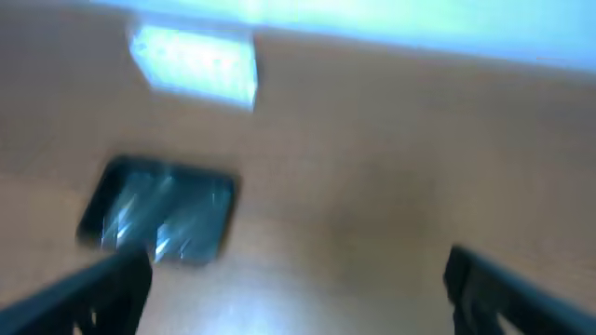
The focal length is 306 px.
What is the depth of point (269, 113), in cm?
51.8
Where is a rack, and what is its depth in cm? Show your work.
Position in the image: (194, 65)
Edge pixels: (130, 52), (256, 76)
Apparent size = sqrt((256 - 130)**2 + (76 - 52)**2) = 128 px
Actual size ~ 19.0 cm
Distance from the camera = focal length * actual size / apparent size = 306 * 19.0 / 128 = 45.4 cm
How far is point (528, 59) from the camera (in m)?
0.55
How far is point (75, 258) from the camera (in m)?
0.41
